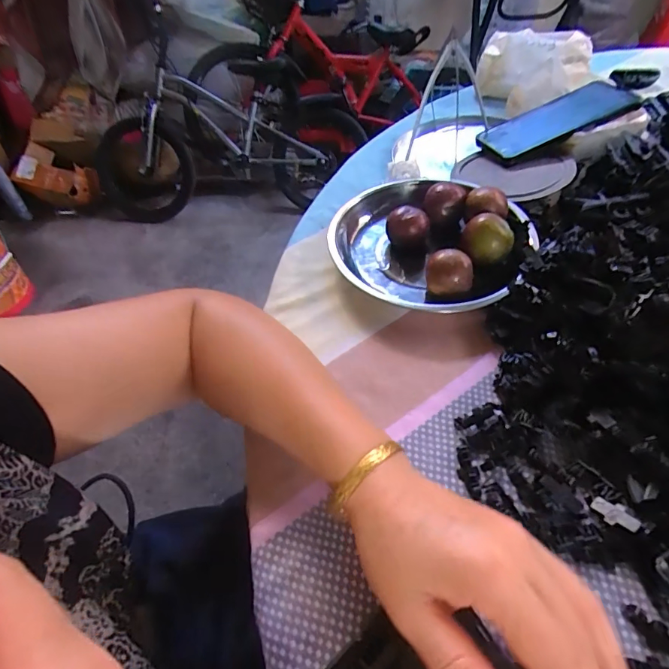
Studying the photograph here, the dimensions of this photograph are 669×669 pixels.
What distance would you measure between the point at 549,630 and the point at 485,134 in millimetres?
539

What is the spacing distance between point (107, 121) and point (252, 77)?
519mm

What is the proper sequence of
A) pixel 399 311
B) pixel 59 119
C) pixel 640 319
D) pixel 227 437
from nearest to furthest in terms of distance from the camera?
pixel 640 319
pixel 399 311
pixel 227 437
pixel 59 119

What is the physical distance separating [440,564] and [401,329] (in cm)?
21.6

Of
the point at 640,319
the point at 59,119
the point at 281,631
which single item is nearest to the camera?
the point at 281,631

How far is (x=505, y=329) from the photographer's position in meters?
0.360

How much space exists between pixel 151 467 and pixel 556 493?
100.9 cm

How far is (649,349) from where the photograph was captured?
288 mm

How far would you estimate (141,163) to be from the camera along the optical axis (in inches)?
59.50

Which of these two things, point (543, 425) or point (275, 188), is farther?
point (275, 188)

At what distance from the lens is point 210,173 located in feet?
5.805

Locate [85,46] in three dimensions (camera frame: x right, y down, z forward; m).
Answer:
(-0.716, -0.828, 1.261)

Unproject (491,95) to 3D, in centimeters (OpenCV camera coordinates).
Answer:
(23.7, -36.2, 66.4)

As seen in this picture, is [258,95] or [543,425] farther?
[258,95]

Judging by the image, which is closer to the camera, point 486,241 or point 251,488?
point 251,488

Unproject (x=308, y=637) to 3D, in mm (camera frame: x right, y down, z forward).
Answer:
(-15, 169, 246)

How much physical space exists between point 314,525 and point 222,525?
0.523ft

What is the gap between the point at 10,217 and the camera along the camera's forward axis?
1.541 meters

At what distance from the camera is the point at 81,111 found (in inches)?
58.30

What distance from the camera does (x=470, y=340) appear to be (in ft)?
1.212

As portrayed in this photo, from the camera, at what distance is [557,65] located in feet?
1.853

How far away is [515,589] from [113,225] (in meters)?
1.757

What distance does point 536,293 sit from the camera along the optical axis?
0.359 meters
